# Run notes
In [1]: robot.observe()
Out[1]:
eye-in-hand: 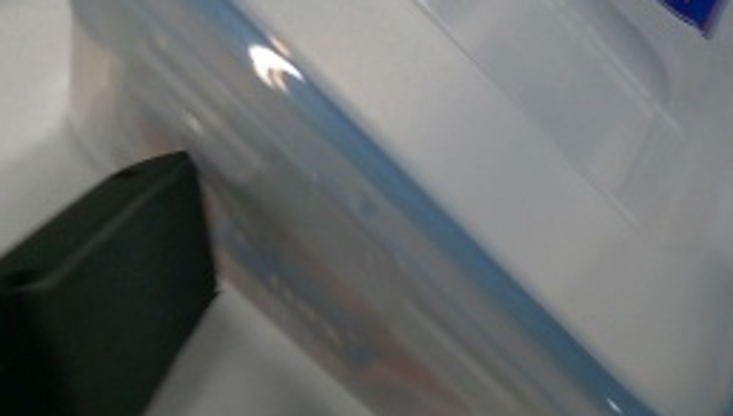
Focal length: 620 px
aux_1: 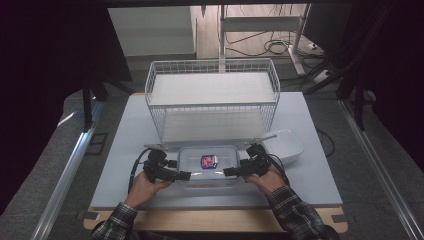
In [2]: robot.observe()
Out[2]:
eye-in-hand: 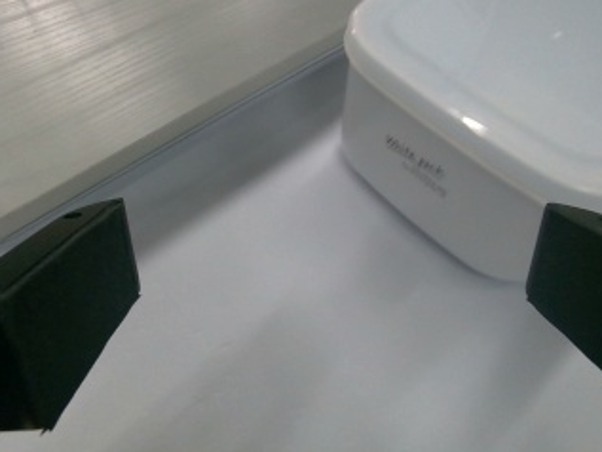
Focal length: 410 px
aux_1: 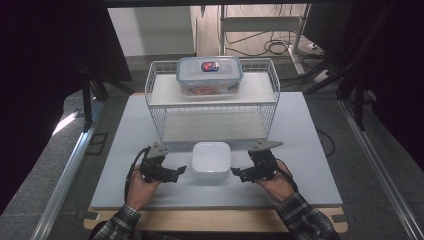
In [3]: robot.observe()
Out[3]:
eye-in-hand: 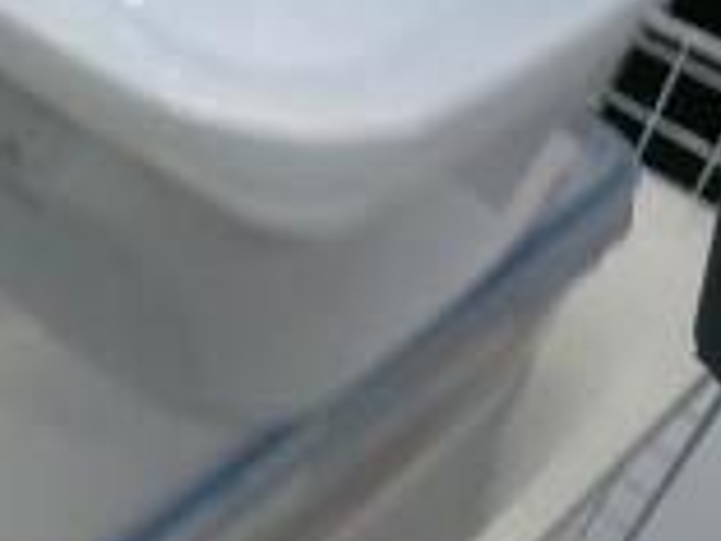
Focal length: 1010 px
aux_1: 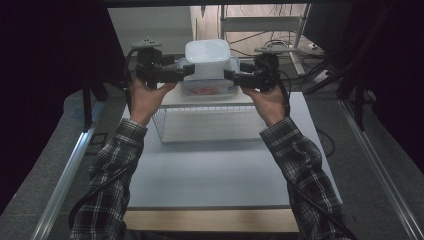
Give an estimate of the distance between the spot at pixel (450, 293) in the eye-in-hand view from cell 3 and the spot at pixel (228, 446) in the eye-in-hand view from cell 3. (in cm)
The spot at pixel (450, 293) in the eye-in-hand view from cell 3 and the spot at pixel (228, 446) in the eye-in-hand view from cell 3 sit about 5.7 cm from each other.
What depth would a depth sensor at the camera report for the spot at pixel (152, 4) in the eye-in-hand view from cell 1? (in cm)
The distance between the lens and the spot at pixel (152, 4) in the eye-in-hand view from cell 1 is 7.4 cm.
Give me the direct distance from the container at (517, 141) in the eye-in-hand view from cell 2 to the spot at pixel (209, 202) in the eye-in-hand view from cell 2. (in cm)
Measured in 3D, the distance from the container at (517, 141) in the eye-in-hand view from cell 2 to the spot at pixel (209, 202) in the eye-in-hand view from cell 2 is 11.7 cm.
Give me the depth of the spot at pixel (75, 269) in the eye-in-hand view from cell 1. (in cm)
The camera sees the spot at pixel (75, 269) in the eye-in-hand view from cell 1 at a depth of 6.7 cm.
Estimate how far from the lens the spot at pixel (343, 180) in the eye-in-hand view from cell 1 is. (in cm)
The range from the camera to the spot at pixel (343, 180) in the eye-in-hand view from cell 1 is 7.3 cm.
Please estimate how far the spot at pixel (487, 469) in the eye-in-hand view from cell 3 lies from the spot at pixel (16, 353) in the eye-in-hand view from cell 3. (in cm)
From the spot at pixel (487, 469) in the eye-in-hand view from cell 3 to the spot at pixel (16, 353) in the eye-in-hand view from cell 3 it is 12.5 cm.
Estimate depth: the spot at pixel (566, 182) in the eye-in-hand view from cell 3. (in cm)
The depth at the spot at pixel (566, 182) in the eye-in-hand view from cell 3 is 23.6 cm.
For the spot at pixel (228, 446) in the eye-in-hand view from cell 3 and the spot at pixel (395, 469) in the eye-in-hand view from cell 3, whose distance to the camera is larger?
Between the spot at pixel (228, 446) in the eye-in-hand view from cell 3 and the spot at pixel (395, 469) in the eye-in-hand view from cell 3, the greater distance from the camera belongs to the spot at pixel (395, 469) in the eye-in-hand view from cell 3.
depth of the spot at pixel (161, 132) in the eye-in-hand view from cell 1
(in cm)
Seen from the camera, the spot at pixel (161, 132) in the eye-in-hand view from cell 1 lies at a depth of 9.3 cm.
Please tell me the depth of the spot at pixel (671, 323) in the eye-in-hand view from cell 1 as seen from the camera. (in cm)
The spot at pixel (671, 323) in the eye-in-hand view from cell 1 is at a depth of 9.3 cm.
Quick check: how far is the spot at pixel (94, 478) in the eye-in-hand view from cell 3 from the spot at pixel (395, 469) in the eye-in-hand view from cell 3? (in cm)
Straight-line distance, the spot at pixel (94, 478) in the eye-in-hand view from cell 3 to the spot at pixel (395, 469) in the eye-in-hand view from cell 3: 8.5 cm.
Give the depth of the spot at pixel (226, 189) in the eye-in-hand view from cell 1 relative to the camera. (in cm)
From where the picture was taken, the spot at pixel (226, 189) in the eye-in-hand view from cell 1 is about 9.1 cm away.
